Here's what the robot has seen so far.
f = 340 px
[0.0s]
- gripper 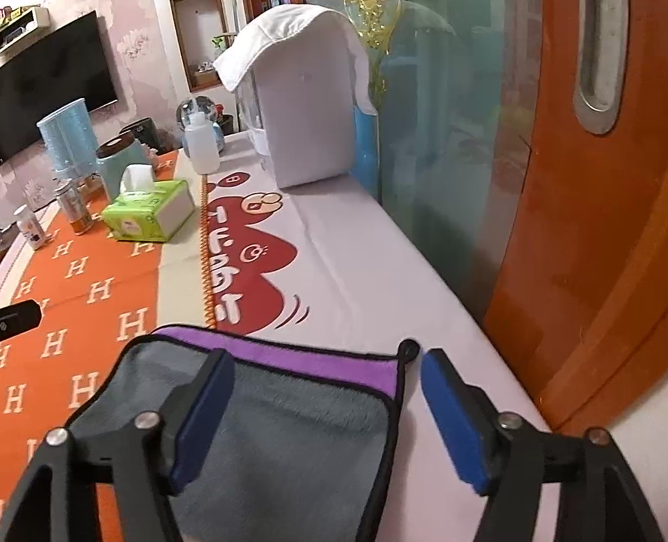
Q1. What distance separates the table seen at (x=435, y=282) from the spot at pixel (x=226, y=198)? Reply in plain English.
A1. ~15.1 inches

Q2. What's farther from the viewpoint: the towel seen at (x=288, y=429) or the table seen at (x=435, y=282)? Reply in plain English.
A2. I'd go with the table.

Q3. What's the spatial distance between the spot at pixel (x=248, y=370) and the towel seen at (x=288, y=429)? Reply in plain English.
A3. Around 2.9 inches, point to point.

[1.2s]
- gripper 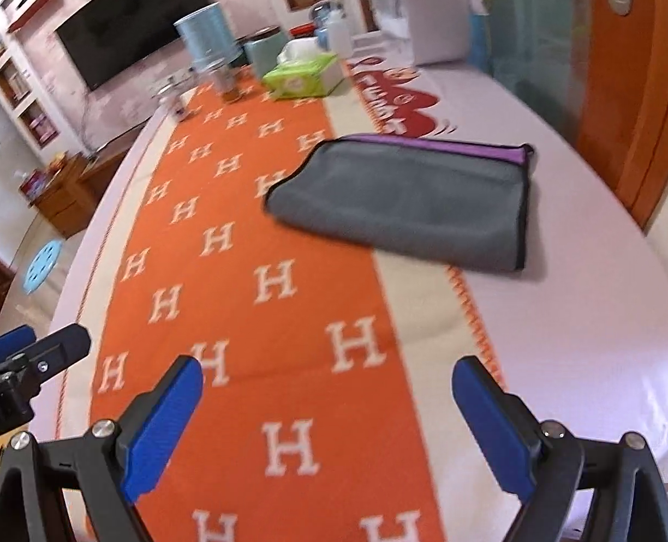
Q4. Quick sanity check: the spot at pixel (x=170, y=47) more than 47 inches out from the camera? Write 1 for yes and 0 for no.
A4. 1

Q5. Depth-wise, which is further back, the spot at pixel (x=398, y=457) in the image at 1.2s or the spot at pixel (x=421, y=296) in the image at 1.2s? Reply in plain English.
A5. Farther: the spot at pixel (x=421, y=296) in the image at 1.2s

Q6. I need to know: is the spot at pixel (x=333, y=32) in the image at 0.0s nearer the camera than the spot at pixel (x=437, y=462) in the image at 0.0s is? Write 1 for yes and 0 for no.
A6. 0

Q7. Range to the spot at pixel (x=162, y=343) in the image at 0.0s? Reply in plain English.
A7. Approximately 12.6 inches.

